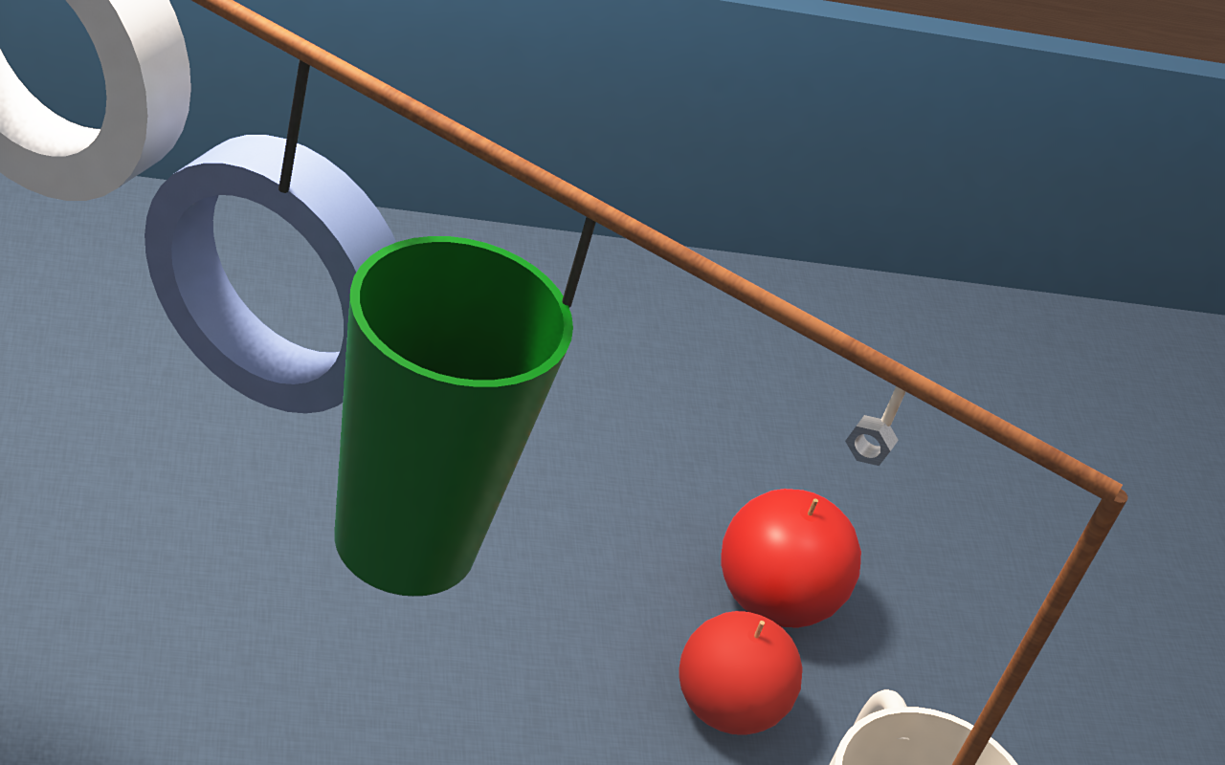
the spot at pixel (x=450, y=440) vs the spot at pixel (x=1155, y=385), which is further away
Farther: the spot at pixel (x=1155, y=385)

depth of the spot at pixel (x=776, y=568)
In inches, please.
The spot at pixel (x=776, y=568) sits about 41.1in away.

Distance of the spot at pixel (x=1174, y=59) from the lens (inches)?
55.7in, roughly.

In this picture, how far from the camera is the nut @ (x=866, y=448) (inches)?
It's about 25.0in away.

